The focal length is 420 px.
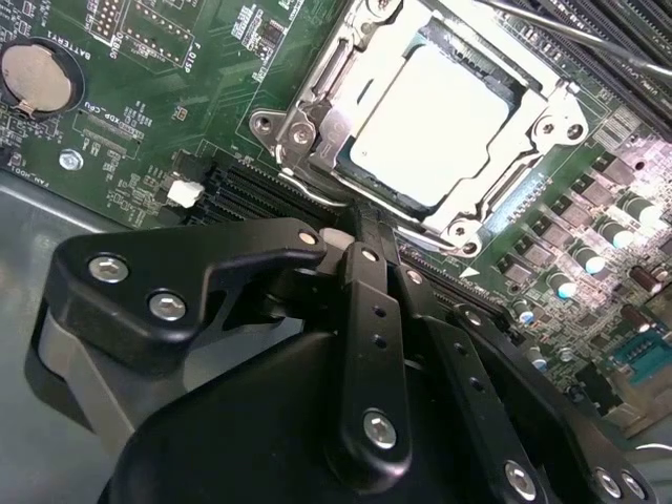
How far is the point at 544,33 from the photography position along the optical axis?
12.9 cm

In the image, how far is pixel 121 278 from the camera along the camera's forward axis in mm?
70

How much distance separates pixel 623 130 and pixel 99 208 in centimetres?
19.3

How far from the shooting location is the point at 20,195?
0.146m

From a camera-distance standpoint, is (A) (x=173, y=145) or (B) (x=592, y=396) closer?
(A) (x=173, y=145)

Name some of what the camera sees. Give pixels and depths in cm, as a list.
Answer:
- cpu cover [316,114]: 13.6 cm
- thin locking lever [587,38]: 13.0 cm

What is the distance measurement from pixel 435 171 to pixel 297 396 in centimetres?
9.9

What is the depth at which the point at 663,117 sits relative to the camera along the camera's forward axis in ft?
0.467

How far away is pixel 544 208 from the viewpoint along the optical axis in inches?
6.37

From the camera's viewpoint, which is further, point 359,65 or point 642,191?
point 642,191

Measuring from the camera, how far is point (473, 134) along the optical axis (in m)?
0.139

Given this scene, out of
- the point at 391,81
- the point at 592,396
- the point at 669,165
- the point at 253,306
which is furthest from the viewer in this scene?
the point at 592,396

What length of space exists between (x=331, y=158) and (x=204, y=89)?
0.154 ft

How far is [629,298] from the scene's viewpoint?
0.612 feet

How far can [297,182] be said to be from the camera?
0.499ft

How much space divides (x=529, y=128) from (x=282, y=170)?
8.6 centimetres

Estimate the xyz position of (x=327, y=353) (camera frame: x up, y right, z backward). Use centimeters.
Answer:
(-2.1, -0.1, -8.3)

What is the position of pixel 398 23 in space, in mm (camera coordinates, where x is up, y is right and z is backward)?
(66, 19, -121)
